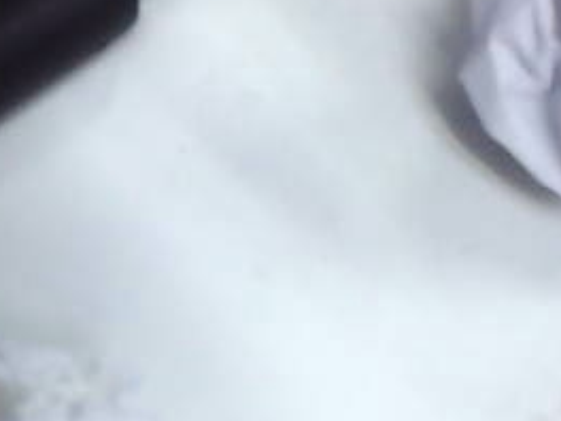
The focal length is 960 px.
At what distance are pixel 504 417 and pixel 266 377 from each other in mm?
32

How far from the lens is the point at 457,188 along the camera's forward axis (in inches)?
5.61

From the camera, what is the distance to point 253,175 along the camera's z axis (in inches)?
5.34

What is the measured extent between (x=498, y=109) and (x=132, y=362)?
0.06 metres

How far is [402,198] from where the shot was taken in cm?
14.0

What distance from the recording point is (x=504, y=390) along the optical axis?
130 mm

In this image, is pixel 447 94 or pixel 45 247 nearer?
pixel 45 247

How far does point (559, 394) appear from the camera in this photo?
5.20 inches

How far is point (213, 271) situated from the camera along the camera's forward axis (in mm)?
128

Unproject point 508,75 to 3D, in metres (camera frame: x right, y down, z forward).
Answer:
(0.028, -0.017, 0.127)

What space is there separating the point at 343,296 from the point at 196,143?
0.097 ft

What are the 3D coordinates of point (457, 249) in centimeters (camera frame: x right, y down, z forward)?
(2.4, 0.6, 13.8)

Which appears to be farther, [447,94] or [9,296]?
[447,94]

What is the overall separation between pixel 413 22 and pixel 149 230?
0.06m

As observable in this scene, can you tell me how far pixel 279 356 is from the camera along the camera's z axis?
0.12 meters

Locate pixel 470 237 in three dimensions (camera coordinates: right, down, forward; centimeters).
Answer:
(2.6, 0.4, 13.9)

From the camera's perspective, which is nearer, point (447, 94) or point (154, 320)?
point (154, 320)

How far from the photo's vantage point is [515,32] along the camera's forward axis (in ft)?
0.41

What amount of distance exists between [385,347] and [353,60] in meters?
0.04

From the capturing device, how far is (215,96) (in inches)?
5.50
